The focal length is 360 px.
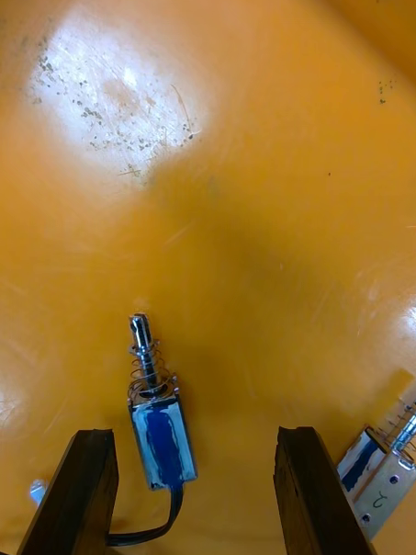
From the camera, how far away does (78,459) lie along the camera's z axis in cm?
9.5

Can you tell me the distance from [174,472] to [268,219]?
0.267ft

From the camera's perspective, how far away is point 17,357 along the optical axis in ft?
0.366

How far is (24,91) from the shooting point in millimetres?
96

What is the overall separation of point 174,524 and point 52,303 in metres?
0.090

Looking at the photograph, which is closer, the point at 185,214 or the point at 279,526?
the point at 185,214

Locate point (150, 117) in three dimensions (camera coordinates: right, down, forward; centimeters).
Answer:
(-1.6, -4.5, 10.1)

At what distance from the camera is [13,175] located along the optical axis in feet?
0.330

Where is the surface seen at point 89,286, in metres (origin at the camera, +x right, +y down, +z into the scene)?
(-0.036, 0.003, 0.109)

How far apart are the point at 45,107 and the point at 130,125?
2.4 cm

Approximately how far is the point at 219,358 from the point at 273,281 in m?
0.030

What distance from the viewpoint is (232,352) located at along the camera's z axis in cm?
11.8

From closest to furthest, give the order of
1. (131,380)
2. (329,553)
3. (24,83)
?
(329,553) < (24,83) < (131,380)

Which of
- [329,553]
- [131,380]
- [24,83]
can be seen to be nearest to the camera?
[329,553]

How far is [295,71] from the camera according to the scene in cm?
10.2

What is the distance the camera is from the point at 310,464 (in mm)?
94

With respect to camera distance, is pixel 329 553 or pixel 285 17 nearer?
pixel 329 553

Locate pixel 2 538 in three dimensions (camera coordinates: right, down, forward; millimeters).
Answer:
(-72, 91, 125)

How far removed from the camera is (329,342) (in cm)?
12.0

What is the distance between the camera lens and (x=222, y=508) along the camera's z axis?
0.426ft

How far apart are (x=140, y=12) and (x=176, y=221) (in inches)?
2.26

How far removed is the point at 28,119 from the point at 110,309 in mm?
59

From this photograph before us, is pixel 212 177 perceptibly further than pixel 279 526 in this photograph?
No
